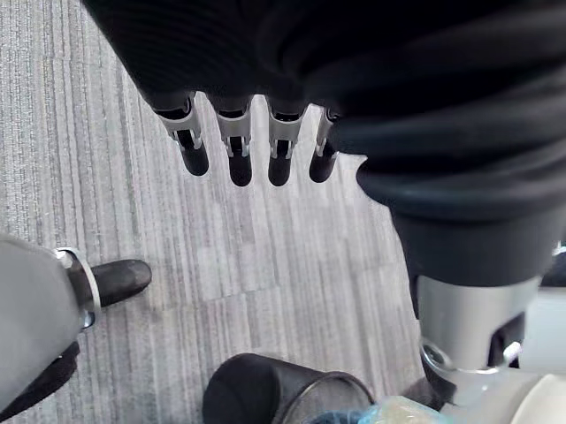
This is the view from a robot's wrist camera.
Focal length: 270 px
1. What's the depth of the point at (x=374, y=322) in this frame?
That's 81.0 centimeters.
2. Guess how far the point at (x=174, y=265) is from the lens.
The depth is 50.5 centimeters.
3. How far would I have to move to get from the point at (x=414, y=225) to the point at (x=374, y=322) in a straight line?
Looks like 84.2 centimeters.
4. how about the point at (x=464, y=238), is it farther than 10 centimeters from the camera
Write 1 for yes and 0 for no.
0
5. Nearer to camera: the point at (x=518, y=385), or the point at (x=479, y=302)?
The point at (x=479, y=302) is closer to the camera.
